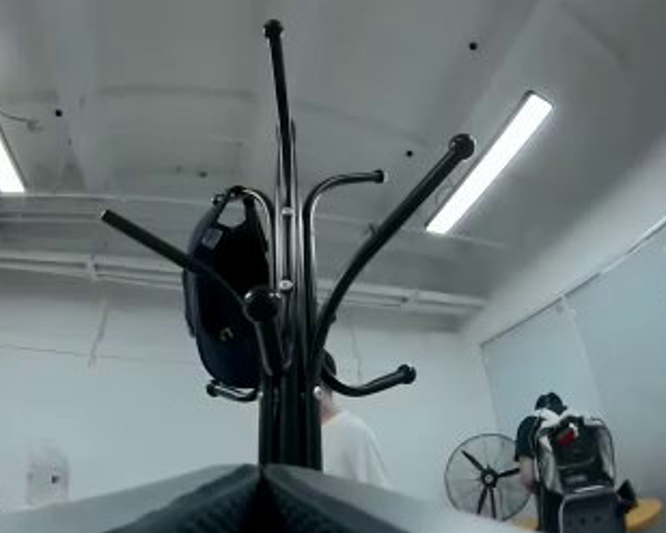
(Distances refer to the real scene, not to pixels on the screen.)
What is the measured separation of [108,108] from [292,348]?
2.994 metres

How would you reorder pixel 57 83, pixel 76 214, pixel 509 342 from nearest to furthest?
1. pixel 57 83
2. pixel 76 214
3. pixel 509 342

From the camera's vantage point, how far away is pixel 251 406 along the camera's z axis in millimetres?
2567

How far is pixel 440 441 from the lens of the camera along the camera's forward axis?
285.9 centimetres

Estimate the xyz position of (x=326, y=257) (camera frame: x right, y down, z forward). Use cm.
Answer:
(-6.5, -9.3, 349.5)

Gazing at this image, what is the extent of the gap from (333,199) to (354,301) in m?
1.154

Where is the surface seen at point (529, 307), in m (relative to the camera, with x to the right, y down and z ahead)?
(1.893, 0.352, 2.996)

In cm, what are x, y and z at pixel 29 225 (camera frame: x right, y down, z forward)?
(-298.7, -50.8, 240.4)

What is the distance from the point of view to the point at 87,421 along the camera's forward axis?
6.453 ft

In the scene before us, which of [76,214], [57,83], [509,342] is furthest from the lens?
[509,342]

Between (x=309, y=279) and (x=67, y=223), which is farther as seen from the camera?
(x=67, y=223)

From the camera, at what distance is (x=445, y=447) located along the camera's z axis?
9.266ft

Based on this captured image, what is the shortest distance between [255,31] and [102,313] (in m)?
2.719

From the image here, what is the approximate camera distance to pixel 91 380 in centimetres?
216.4

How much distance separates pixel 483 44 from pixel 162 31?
7.768 ft

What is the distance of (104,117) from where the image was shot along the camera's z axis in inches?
89.24

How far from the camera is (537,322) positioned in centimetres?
287.5

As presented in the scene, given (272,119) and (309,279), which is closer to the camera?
(309,279)

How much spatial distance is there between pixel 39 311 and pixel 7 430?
3.795 ft

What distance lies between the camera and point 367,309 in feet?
11.753

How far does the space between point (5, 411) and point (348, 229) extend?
3.711 m

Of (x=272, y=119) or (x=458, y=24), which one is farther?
(x=272, y=119)

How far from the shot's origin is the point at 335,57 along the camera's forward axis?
2.326 m
